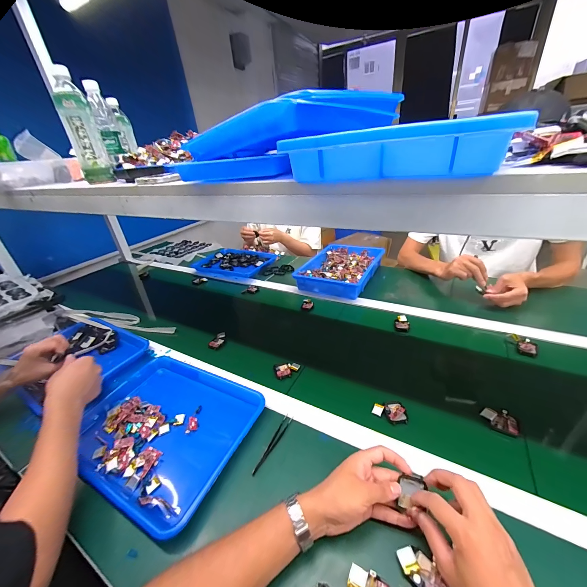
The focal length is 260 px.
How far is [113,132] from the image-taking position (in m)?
0.682

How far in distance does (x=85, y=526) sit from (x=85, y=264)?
159.8 cm

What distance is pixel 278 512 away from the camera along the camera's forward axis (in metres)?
0.321

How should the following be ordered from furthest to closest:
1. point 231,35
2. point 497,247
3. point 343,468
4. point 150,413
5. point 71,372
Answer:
point 231,35, point 497,247, point 150,413, point 71,372, point 343,468

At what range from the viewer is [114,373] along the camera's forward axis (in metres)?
0.622

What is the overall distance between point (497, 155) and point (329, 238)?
251.1cm

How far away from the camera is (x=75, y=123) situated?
1.806 ft

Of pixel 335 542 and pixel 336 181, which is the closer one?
pixel 336 181

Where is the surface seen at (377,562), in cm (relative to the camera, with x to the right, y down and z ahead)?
(10.2, 32.6, 31.8)

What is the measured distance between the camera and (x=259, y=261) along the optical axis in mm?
1076

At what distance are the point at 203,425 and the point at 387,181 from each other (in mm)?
505

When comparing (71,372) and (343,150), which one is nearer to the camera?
(343,150)

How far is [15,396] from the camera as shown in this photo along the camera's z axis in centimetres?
58.2

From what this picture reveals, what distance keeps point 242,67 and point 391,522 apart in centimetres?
298.2

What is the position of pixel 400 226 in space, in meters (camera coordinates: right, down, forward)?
(0.119, -0.075, 0.291)

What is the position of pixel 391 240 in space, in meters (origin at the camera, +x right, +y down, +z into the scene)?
(0.926, -0.504, 2.466)

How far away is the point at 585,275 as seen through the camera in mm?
1920

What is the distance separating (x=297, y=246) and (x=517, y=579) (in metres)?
1.151

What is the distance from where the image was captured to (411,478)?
1.159ft

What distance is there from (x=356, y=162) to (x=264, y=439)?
1.461ft

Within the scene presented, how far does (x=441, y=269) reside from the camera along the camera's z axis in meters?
0.818

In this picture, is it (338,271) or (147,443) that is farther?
(338,271)

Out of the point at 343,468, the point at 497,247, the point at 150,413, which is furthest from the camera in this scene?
the point at 497,247
